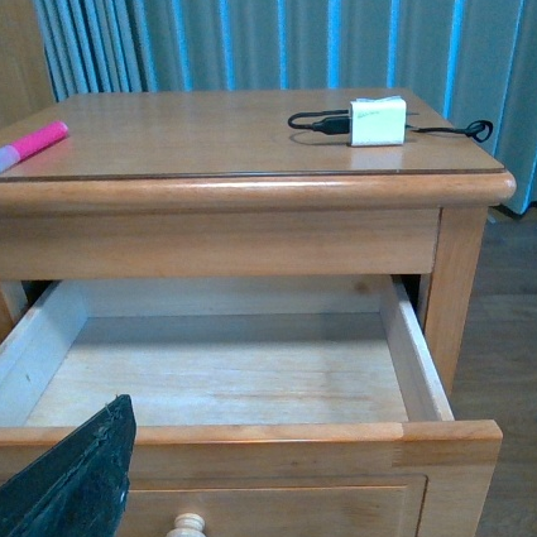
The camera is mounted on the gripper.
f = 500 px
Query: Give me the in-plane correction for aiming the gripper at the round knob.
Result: 69 mm left; 201 mm down
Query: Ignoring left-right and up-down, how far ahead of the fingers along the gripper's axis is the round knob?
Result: About 108 mm
